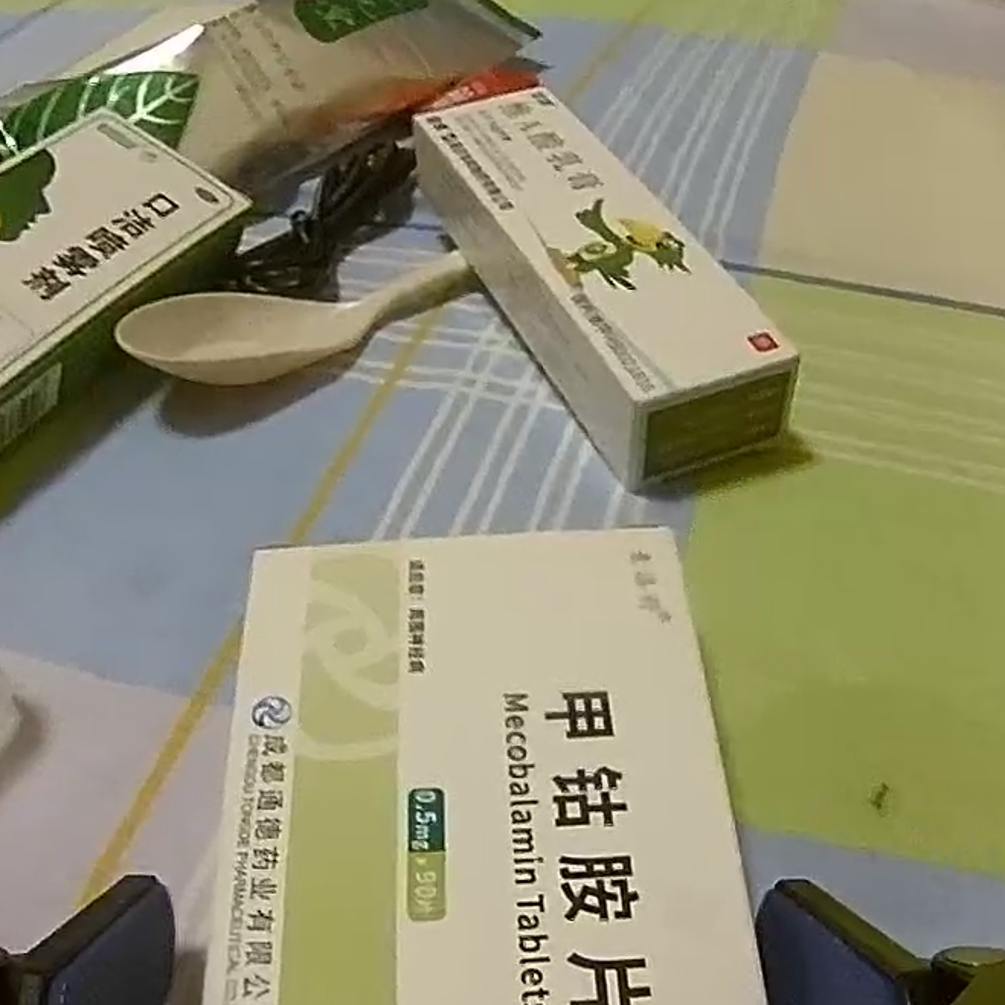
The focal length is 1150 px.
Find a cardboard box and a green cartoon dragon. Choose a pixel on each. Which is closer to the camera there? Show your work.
Cardboard box: at (479, 969), depth ≈ 12.4 cm
Green cartoon dragon: at (615, 253), depth ≈ 24.1 cm
Depths: 12.4 < 24.1
Answer: cardboard box
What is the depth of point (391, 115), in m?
0.340
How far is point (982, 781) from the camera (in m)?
0.182
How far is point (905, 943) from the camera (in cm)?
16.3
